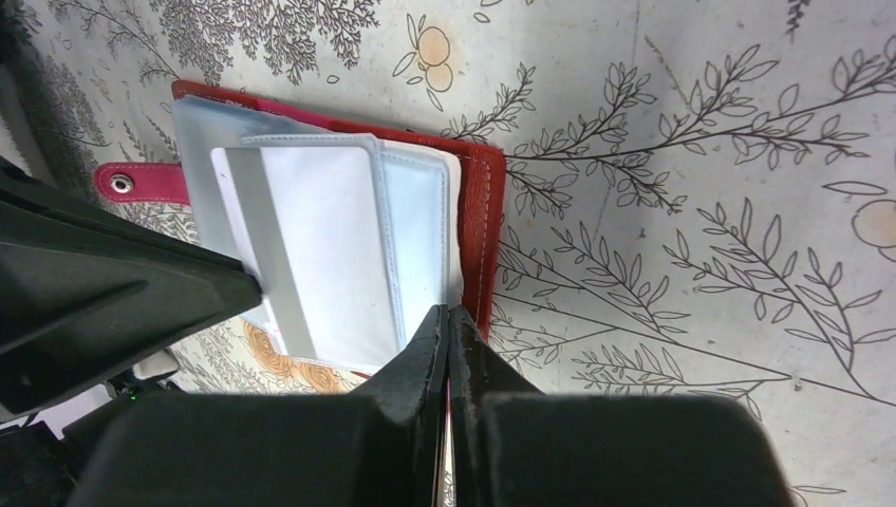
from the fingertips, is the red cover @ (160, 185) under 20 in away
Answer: yes
